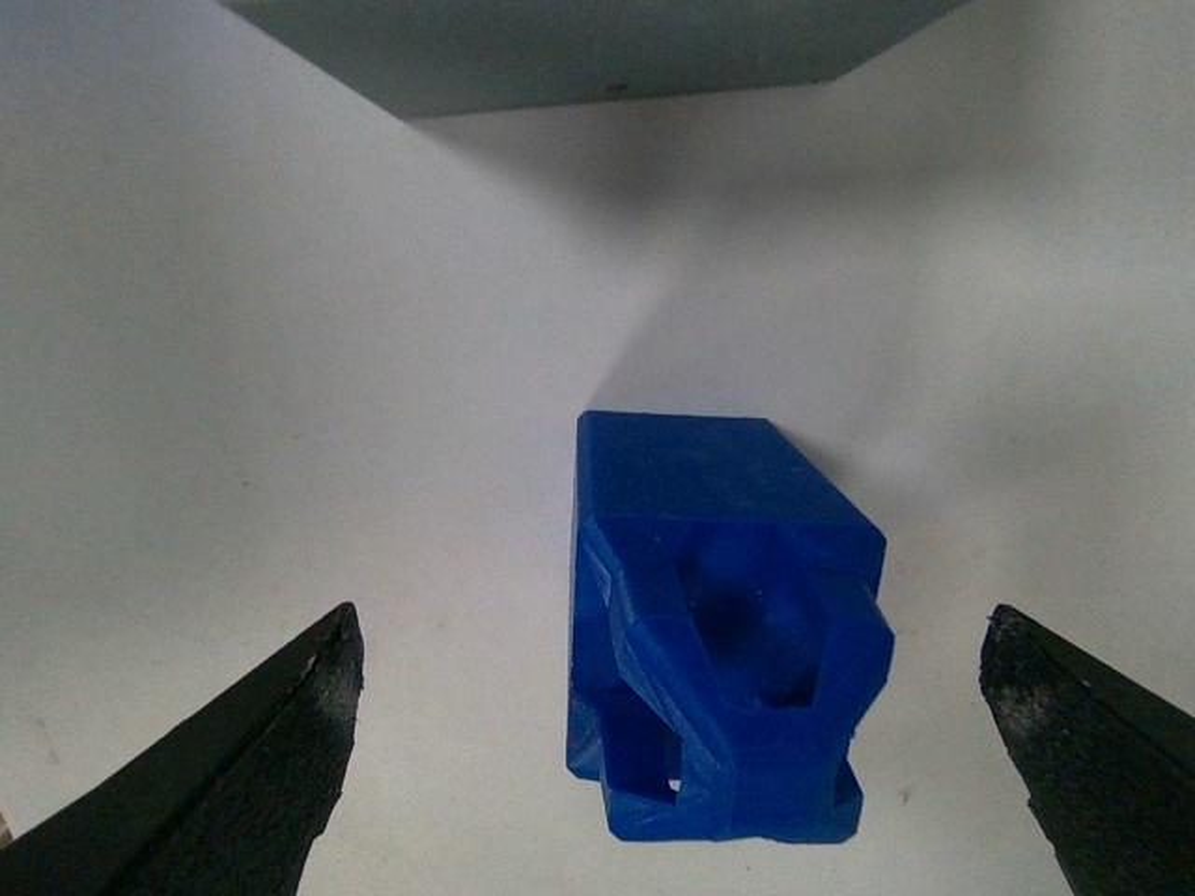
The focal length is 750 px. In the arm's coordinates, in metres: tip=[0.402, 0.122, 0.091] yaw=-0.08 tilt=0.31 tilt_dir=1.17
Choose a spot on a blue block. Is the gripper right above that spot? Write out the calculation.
Blue block: pixel (712, 704)
Spot straight below the gripper: (656, 623)
Error right in the picture ~ 0.004 m
Error up in the picture ~ -0.004 m
Picture right, in the arm's axes = (cos(yaw), sin(yaw)) = (cos(-0.08), sin(-0.08)) = (0.997, -0.080)
Picture up, in the arm's axes = (-sin(yaw), cos(yaw)) = (0.080, 0.997)
Move = error right * picture right + error up * picture up = 0.004 * (0.997, -0.080) + (-0.004) * (0.080, 0.997) = (0.004, -0.004) m
New position = tip + move = (0.402, 0.122) + (0.004, -0.004) = (0.406, 0.118) m
Length of the move = sqrt(0.004**2 + (-0.004)**2) = 0.006 m
Lined up (within 0.02 m)? 0.006 < 0.02, so yes
